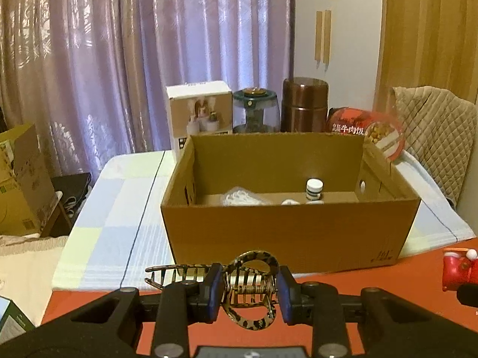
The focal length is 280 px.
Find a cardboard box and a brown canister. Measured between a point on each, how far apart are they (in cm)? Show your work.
Cardboard box: pixel (361, 226), depth ≈ 33.5 cm
Brown canister: pixel (305, 95), depth ≈ 57.8 cm
Gap across the image ≈ 26.6 cm
Depth gap = 57.8 - 33.5 = 24.3 cm
Straight-line distance = √(gap across the image² + depth gap²) = √(26.6² + 24.3²) = 36.0 cm
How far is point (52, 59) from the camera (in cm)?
107.9
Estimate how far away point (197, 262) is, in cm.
36.4
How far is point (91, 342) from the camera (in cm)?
5.7
